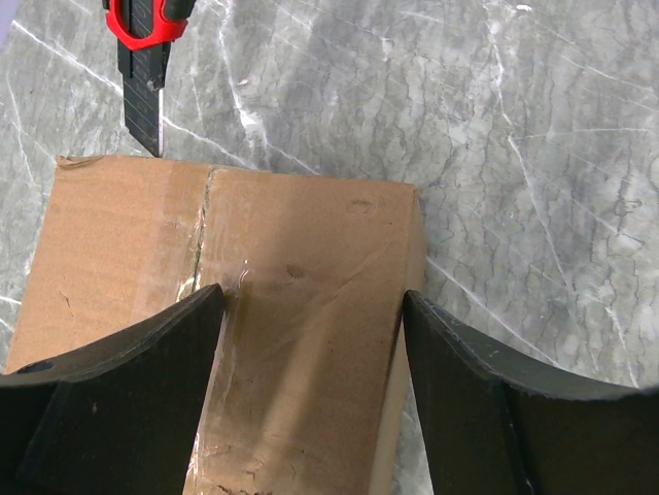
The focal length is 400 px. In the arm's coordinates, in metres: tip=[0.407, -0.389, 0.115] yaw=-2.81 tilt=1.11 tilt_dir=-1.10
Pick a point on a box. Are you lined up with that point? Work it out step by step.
Box: at (314, 258)
Going straight down, the gripper lands at: (312, 298)
Error right in the picture: about 0.003 m
Error up in the picture: about 0.013 m
Picture right, in the arm's axes = (cos(yaw), sin(yaw)) = (cos(-2.81), sin(-2.81)) = (-0.946, -0.326)
Picture up, in the arm's axes = (-sin(yaw), cos(yaw)) = (0.326, -0.946)
Move = error right * picture right + error up * picture up = 0.003 * (-0.946, -0.326) + 0.013 * (0.326, -0.946) = (0.001, -0.013) m
Goal = tip + move = (0.407, -0.389) + (0.001, -0.013) = (0.408, -0.402) m
Distance to move = sqrt(0.001^2 + (-0.013)^2) = 0.013 m
Lined up (within 0.02 m)? 0.013 < 0.02, so yes
